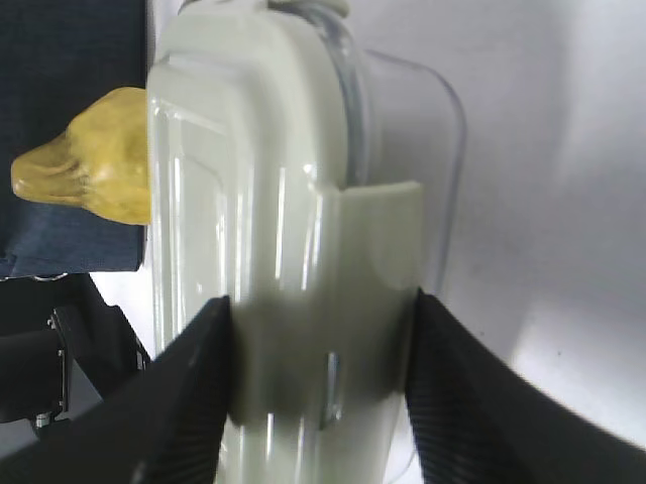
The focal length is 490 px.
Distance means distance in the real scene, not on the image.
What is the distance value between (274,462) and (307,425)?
0.054ft

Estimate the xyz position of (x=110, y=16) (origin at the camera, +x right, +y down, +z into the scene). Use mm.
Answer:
(-127, -123, 296)

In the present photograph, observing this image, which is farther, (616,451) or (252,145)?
(252,145)

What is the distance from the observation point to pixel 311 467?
0.11 m

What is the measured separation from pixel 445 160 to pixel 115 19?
249mm

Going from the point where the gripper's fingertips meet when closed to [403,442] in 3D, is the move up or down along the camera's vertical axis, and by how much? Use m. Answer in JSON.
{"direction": "down", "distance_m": 0.048}

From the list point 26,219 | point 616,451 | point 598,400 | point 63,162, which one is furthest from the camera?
point 26,219

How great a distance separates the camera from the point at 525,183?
12.0cm

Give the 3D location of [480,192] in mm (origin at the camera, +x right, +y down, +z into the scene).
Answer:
(41, -8, 131)

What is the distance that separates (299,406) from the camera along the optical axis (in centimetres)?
10.3

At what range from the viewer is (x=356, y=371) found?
0.10 meters

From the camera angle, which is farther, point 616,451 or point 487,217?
point 487,217

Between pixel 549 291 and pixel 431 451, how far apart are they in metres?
0.05

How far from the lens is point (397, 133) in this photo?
0.15 metres

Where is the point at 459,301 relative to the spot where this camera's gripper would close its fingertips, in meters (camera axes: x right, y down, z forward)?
(0.039, -0.003, 0.020)

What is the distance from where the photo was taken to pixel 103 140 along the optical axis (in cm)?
23.9

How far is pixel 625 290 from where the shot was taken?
10.5cm

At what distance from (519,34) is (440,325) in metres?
0.07

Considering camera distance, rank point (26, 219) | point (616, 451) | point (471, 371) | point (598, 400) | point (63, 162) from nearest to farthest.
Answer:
point (616, 451) < point (471, 371) < point (598, 400) < point (63, 162) < point (26, 219)

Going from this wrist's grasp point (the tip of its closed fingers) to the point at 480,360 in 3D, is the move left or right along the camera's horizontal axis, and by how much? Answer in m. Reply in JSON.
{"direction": "right", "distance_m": 0.029}

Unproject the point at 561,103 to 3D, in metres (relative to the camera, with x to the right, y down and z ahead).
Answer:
(0.053, -0.027, 0.111)

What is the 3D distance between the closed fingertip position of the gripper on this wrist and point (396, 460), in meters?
0.08

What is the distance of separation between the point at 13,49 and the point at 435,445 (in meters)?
0.29

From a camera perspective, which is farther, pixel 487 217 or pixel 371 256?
pixel 487 217

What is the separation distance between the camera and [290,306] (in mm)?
99

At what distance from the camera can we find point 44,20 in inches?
10.75

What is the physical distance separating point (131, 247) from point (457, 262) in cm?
30.2
